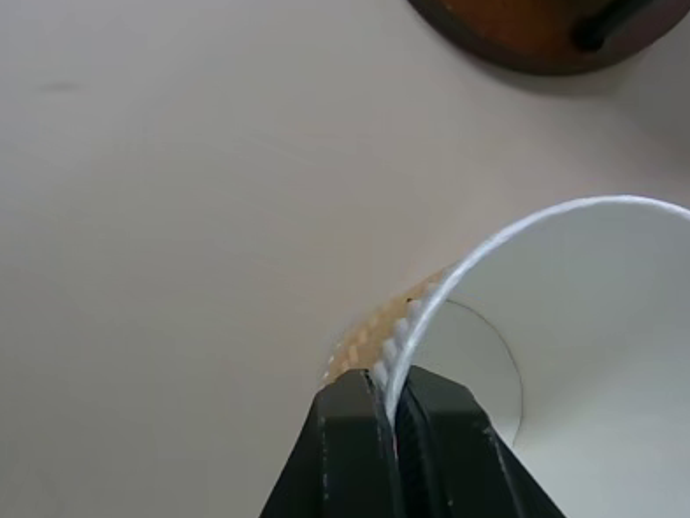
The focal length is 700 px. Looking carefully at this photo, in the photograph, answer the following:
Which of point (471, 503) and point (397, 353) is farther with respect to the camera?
point (397, 353)

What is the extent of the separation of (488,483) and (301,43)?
157 mm

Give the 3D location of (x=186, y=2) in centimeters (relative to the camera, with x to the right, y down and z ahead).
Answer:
(-4.3, -6.9, 19.0)

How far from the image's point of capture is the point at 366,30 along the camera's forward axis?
20.3 centimetres

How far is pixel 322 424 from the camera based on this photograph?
73mm

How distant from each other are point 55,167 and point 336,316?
0.275 feet

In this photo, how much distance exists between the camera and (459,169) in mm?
206

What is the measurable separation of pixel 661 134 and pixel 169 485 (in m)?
0.18

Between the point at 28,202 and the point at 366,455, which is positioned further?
the point at 28,202

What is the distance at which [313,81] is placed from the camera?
0.647 feet

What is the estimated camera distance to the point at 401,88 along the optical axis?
0.670 ft

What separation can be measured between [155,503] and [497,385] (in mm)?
92

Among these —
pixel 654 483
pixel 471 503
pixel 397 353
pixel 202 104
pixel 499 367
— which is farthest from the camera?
pixel 202 104

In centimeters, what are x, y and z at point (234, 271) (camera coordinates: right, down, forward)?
(-3.0, 0.3, 18.6)

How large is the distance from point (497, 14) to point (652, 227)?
12.4cm

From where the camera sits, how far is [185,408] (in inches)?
7.04

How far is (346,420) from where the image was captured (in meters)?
0.07

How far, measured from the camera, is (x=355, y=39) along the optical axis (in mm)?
202

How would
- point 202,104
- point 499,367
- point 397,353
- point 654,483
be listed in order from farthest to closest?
point 202,104 → point 499,367 → point 654,483 → point 397,353

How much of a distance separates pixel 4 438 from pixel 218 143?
3.71 inches

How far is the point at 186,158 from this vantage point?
0.19 metres

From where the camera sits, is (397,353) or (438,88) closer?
(397,353)

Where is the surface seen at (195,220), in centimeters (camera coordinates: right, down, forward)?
(-4.0, -1.0, 18.5)
